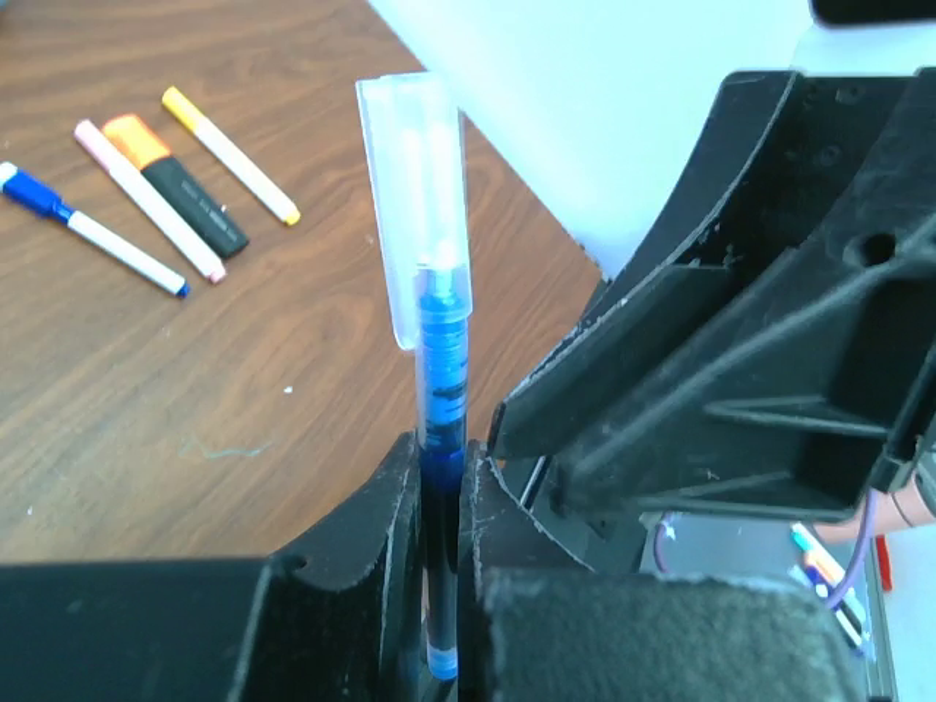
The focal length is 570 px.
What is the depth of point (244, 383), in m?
0.351
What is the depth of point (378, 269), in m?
0.468
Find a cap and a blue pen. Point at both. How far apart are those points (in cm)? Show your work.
Cap: pixel (127, 132), depth ≈ 35.7 cm
Blue pen: pixel (411, 120), depth ≈ 8.2 cm
Difference across the image ≈ 23.8 cm
Depth difference = 35.7 − 8.2 = 27.5 cm
Distance = √(difference across the image² + depth difference²) = √(23.8² + 27.5²) = 36.4 cm
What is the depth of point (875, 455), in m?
0.129
